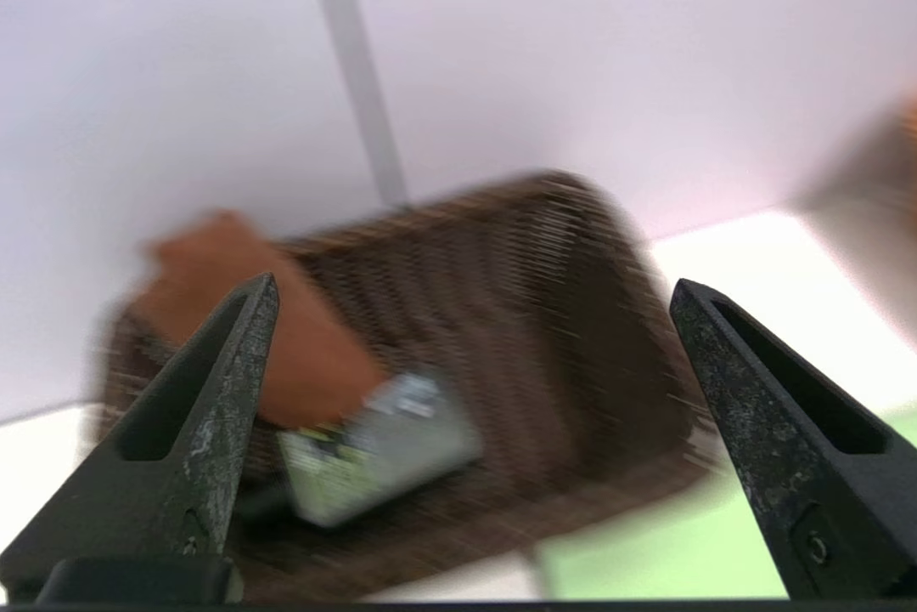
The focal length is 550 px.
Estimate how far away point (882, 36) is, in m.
0.34
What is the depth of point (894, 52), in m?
0.36
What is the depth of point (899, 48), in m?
0.35
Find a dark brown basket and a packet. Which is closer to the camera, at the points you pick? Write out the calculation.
Dark brown basket: at (553, 339), depth ≈ 36.4 cm
Packet: at (382, 442), depth ≈ 31.4 cm
Comparison: 31.4 < 36.4
Answer: packet
